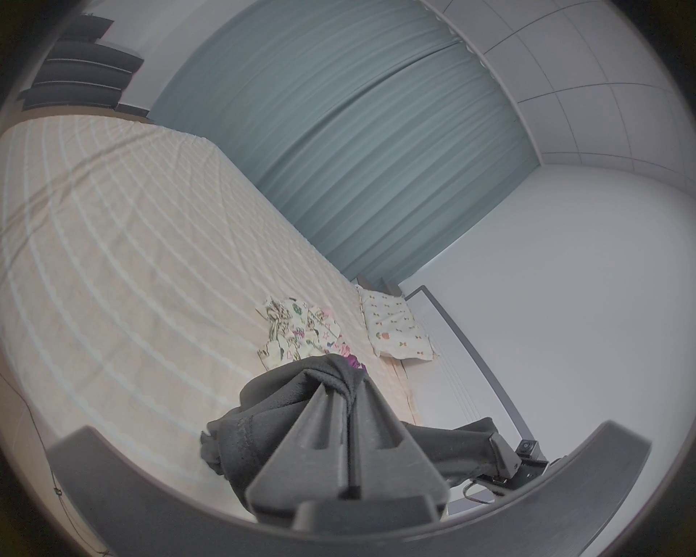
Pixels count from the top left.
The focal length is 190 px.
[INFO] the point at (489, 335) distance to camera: 34.3 inches.
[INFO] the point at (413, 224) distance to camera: 65.5 inches.
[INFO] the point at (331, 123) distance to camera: 50.1 inches.
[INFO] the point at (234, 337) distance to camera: 15.9 inches.
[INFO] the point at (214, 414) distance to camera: 10.0 inches.
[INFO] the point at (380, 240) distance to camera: 67.8 inches.
